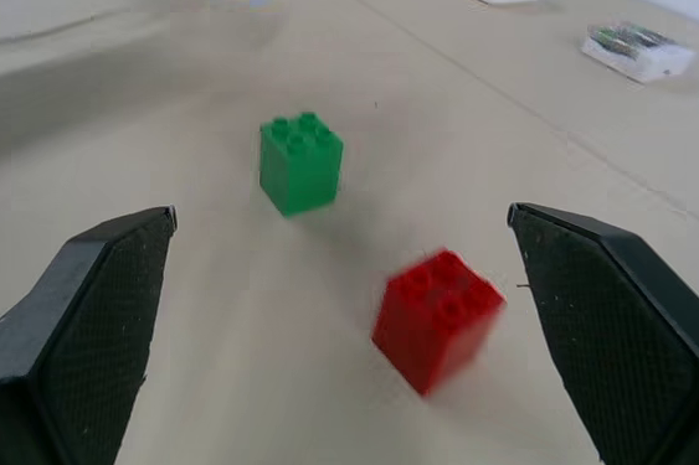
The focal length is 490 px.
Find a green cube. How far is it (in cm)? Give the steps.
Position in the image: (299, 150)
Edges: (301, 114), (301, 211)
Apparent size = 211 − 114 = 97 px
True size ≈ 4.8 cm
Distance from the camera = focal length × true size ÷ apparent size = 490 × 4.8 ÷ 97 = 24.2 cm
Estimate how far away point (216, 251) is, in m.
0.23
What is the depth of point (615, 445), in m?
0.07
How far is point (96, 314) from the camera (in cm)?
6.6
